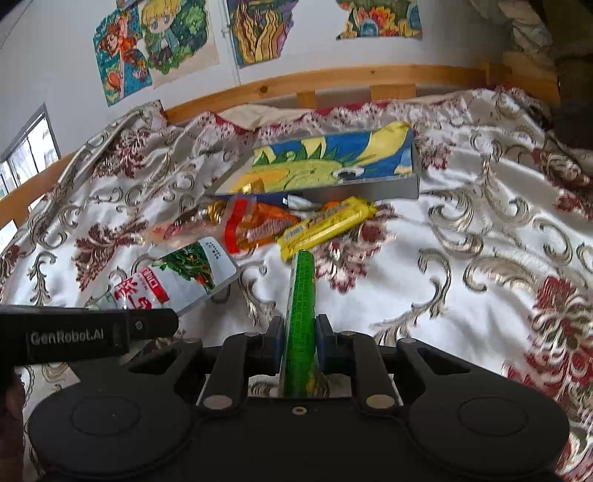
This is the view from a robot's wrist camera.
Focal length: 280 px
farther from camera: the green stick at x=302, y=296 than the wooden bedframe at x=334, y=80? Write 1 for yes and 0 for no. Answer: 0
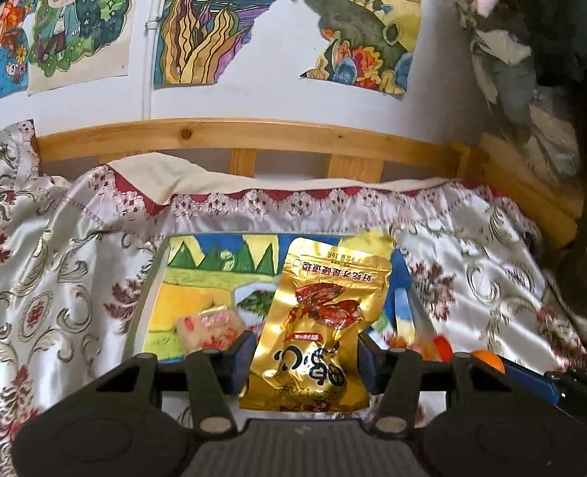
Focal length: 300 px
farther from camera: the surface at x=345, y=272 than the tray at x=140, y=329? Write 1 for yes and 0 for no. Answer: 0
